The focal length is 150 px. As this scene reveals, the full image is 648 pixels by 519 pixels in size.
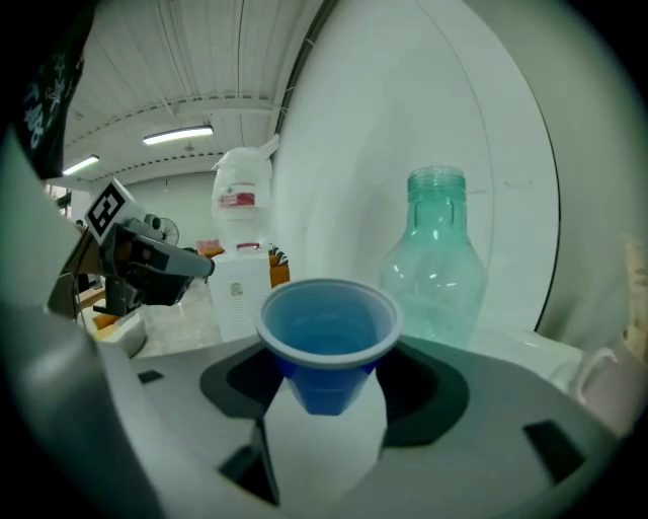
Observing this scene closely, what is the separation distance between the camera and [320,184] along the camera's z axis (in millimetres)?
741

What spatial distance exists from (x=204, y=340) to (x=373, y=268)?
166.4 centimetres

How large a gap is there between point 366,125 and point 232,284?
0.783 metres

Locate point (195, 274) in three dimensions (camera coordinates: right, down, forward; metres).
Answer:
(-0.161, 0.021, 0.154)

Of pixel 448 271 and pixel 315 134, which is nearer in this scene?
pixel 448 271

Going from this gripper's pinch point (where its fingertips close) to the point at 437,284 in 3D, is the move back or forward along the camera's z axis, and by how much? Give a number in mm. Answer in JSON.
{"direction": "forward", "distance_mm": 21}

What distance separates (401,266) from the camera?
0.162 meters

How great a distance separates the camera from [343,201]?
21.46 inches

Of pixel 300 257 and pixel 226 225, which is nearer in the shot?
pixel 226 225

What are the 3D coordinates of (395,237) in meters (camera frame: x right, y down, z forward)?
(0.161, -0.046, 0.343)

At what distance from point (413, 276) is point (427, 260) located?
22 millimetres

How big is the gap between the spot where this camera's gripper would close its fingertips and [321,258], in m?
0.691

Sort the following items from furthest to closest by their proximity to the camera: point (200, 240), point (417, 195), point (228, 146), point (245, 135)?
point (200, 240) > point (228, 146) > point (245, 135) > point (417, 195)

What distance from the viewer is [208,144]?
7.718ft

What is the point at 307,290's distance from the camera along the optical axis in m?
0.102

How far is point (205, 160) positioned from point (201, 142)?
0.667m

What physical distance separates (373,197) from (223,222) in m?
0.628

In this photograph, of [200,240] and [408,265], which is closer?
[408,265]

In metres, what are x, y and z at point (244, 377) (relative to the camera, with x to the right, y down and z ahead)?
(-0.036, 0.053, 0.052)

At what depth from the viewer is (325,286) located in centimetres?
10.3

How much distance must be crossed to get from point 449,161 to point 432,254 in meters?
0.209

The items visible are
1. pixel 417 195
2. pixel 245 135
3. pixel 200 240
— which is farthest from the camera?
pixel 200 240

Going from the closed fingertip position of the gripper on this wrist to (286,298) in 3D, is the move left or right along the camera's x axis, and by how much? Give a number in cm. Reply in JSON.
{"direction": "left", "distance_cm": 2.0}

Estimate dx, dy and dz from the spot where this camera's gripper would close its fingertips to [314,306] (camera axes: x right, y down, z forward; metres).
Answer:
(-0.002, -0.019, -0.003)

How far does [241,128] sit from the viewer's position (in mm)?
2120

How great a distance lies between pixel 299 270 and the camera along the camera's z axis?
1262mm

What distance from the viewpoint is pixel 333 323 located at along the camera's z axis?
0.103 m
